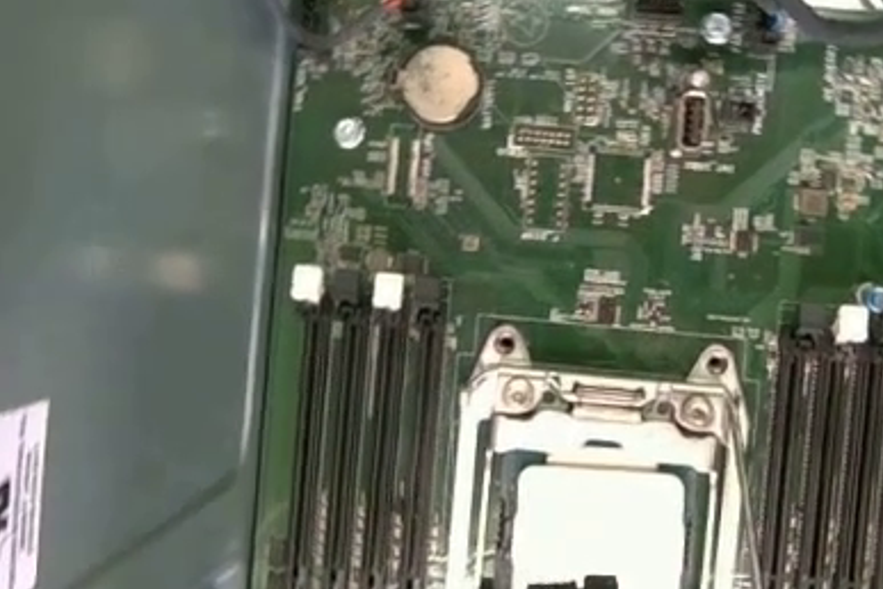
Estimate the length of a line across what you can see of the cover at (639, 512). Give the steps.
Real size ≈ 7.9 cm
Edges: (450, 498), (753, 521)
Apparent size = √((753 - 450)² + (521 - 498)²) = 304 px
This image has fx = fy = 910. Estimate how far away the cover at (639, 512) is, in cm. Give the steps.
Depth = focal length × real size / apparent size = 910 × 7.9 / 304 = 23.6 cm
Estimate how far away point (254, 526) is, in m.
0.245
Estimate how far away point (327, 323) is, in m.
0.239
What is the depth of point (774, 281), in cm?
23.8
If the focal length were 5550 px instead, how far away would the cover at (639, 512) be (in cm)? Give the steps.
Depth = focal length × real size / apparent size = 5550 × 7.9 / 304 = 144.2 cm
